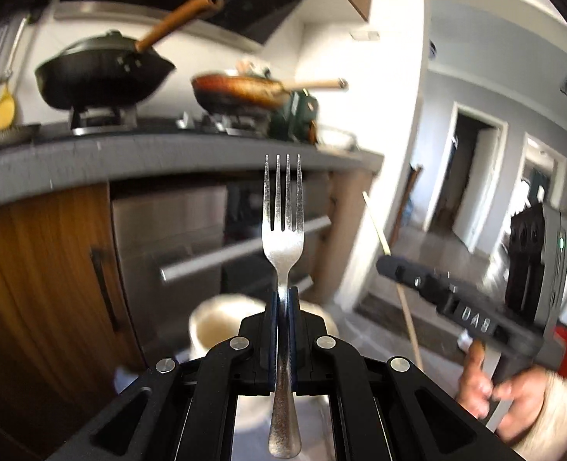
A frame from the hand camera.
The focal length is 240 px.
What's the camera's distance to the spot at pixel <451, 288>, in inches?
4.6 inches
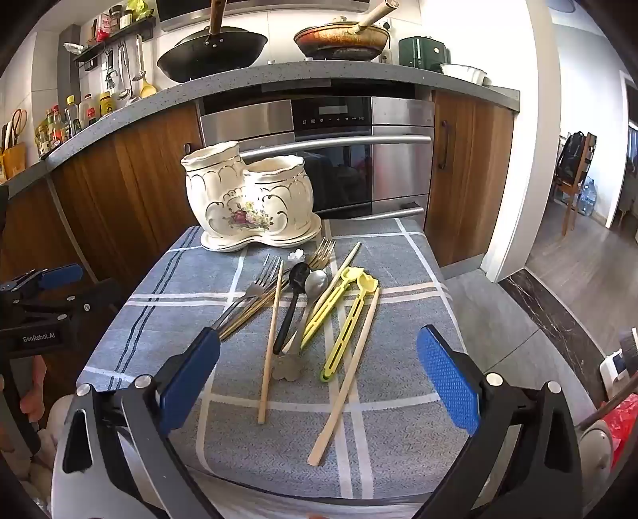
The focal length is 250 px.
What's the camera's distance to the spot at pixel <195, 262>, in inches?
13.4 inches
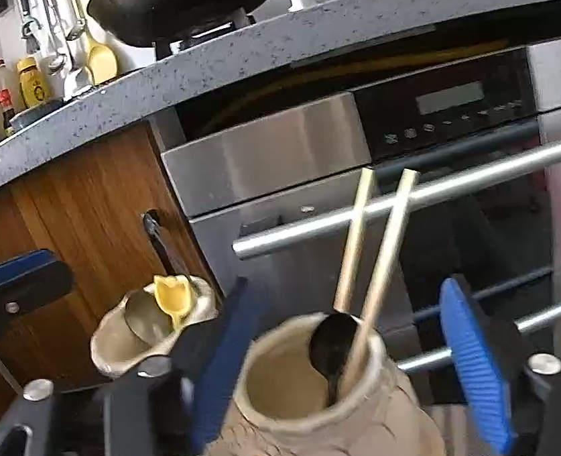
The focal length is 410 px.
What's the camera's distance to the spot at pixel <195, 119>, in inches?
17.3 inches
